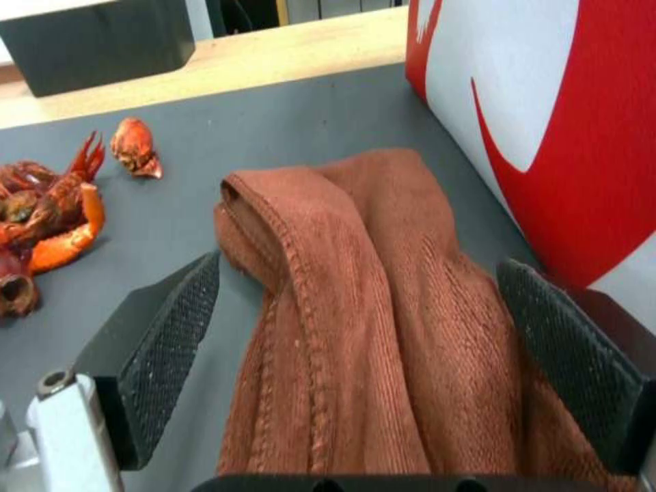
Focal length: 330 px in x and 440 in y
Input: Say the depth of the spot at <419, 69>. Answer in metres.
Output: Maybe 0.281 m.
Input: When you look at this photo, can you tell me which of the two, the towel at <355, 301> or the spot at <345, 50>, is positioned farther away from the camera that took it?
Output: The more distant is the spot at <345, 50>.
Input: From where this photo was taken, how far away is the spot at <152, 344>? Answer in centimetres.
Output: I'd estimate 7.9 cm.
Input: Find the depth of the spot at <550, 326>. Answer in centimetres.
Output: Close to 9.4 cm.
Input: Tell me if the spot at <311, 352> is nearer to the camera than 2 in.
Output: No.
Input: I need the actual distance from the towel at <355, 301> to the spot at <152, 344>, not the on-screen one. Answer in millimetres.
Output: 70 mm
